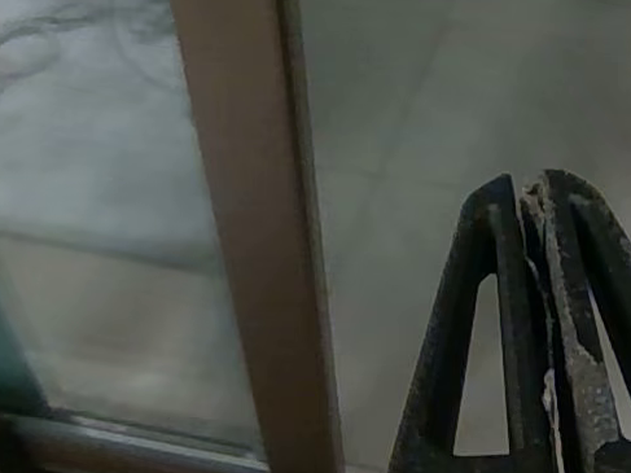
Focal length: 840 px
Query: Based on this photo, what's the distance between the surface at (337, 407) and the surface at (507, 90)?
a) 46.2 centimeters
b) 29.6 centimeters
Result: a) 46.2 centimeters
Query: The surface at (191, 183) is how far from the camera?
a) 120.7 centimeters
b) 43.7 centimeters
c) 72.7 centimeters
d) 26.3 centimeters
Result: c) 72.7 centimeters
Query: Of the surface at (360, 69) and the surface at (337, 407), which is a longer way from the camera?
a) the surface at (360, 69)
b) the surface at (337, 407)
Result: b) the surface at (337, 407)
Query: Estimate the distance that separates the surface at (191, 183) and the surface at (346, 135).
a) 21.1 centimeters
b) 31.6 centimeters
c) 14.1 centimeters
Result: c) 14.1 centimeters
